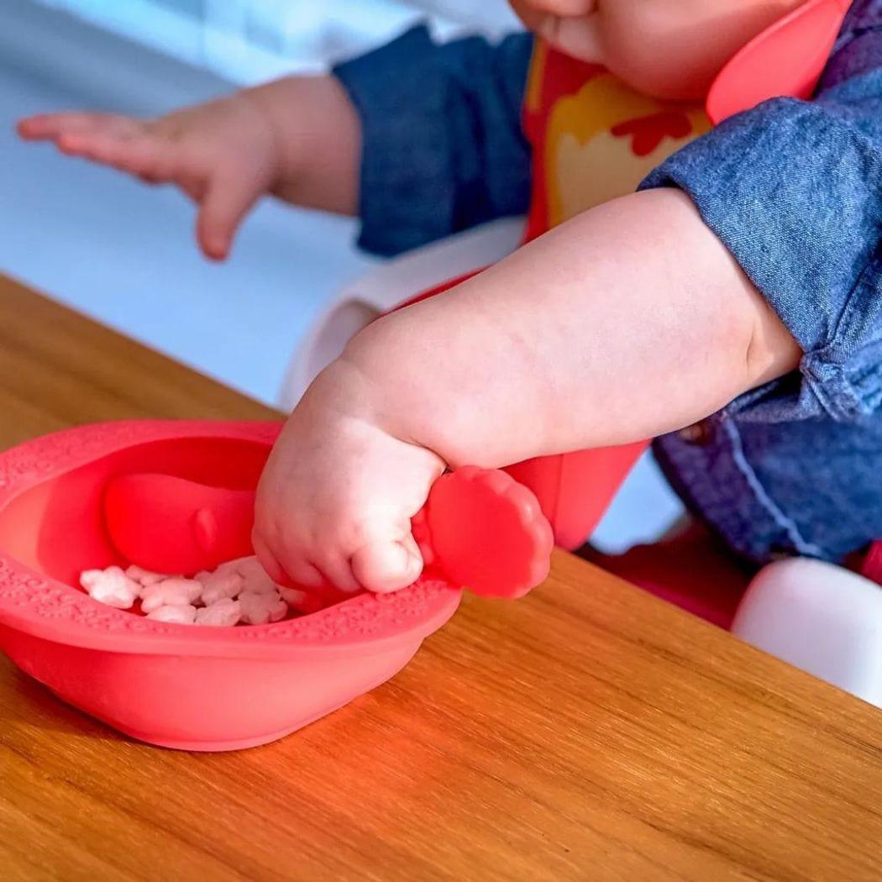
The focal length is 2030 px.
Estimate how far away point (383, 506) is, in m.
0.565
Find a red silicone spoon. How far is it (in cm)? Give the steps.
Position in the image: (446, 529)
Edge pixels: (107, 518), (552, 540)
Apparent size = sqrt((552 - 107)^2 + (540 - 518)^2) = 446 px
Physical size ≈ 12.5 cm
Depth = focal length * physical size / apparent size = 2030 * 12.5 / 446 = 56.9 cm
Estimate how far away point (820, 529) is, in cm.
71.9
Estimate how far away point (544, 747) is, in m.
0.578
